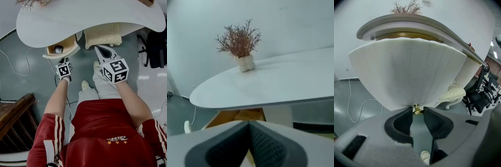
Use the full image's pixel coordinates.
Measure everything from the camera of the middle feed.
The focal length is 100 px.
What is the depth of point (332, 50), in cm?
46.3
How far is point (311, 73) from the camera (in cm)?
29.5
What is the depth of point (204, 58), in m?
1.321
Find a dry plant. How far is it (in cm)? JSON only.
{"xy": [240, 42], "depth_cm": 50.3}
